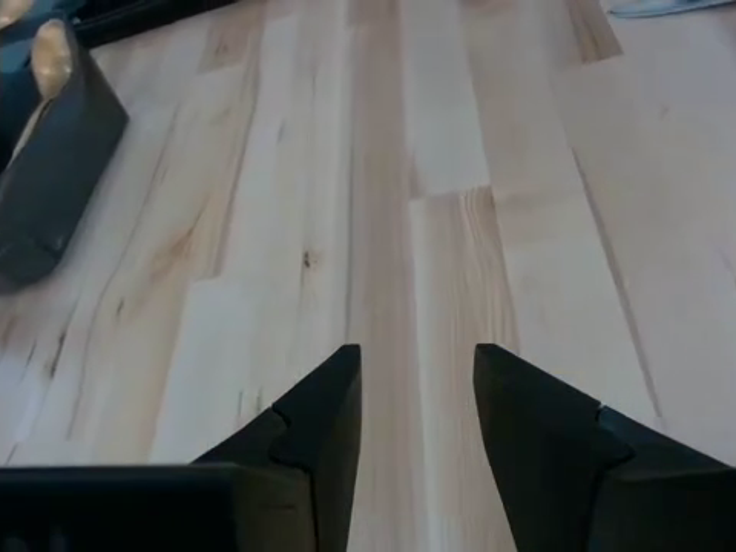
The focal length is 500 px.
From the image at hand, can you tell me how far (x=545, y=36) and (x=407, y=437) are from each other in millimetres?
263

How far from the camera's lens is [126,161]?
1.227 feet

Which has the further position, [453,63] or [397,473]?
[453,63]

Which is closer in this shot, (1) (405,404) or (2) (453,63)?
(1) (405,404)

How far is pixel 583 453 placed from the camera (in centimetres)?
6.2

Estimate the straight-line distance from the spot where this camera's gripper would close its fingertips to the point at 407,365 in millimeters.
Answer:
112

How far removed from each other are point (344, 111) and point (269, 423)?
29.1 cm

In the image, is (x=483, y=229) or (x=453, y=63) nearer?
(x=483, y=229)

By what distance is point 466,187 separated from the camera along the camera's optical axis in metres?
0.264

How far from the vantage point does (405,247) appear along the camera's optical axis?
254 mm

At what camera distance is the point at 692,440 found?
0.171m

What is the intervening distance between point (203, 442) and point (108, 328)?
0.341 feet

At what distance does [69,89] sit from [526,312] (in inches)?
13.29

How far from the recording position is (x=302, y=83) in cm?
36.1

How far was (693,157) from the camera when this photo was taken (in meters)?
0.233

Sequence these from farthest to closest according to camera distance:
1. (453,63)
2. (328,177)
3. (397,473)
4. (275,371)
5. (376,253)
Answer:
(453,63), (328,177), (376,253), (275,371), (397,473)

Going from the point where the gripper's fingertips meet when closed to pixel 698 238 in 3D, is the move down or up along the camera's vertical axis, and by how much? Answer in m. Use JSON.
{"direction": "up", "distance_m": 0.036}

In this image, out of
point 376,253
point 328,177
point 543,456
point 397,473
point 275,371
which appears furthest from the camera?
point 328,177

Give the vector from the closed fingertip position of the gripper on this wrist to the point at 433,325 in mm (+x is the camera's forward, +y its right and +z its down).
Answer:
(117, 18, 3)

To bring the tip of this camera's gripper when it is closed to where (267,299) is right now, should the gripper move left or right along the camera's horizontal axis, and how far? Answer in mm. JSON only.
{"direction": "left", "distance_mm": 64}

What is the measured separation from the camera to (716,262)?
7.99 inches

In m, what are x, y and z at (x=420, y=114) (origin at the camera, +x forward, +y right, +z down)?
(0.306, 0.032, -0.099)

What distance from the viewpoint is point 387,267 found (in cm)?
25.1

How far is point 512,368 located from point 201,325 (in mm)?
210

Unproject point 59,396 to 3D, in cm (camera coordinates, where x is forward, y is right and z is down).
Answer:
(26.9, -16.8, 6.5)

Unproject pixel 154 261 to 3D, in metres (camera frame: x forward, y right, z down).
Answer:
(0.304, -0.131, -0.009)

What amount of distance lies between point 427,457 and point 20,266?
27.6cm
